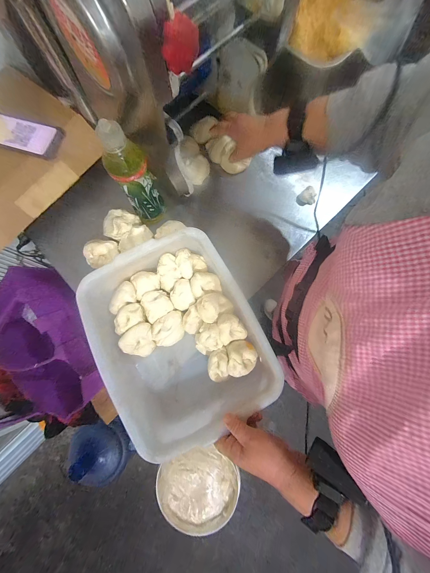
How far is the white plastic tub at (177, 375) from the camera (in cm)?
43.2
